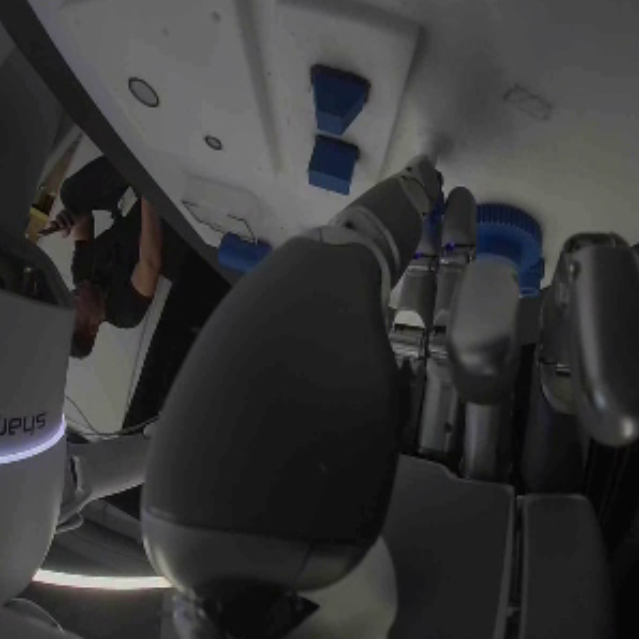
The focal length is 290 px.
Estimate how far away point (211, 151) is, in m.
0.17
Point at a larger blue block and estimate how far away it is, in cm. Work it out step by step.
Pixel: (333, 161)
Opposite edges: (312, 159), (351, 170)
Span in the image = sqrt((351 - 312)**2 + (170 - 159)**2) = 41 px
True span ~ 1.9 cm
Distance from the camera = focal length * true span / span in the image = 290 * 1.9 / 41 = 13.4 cm
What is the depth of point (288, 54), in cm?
9.4
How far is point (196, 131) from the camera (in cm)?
14.9
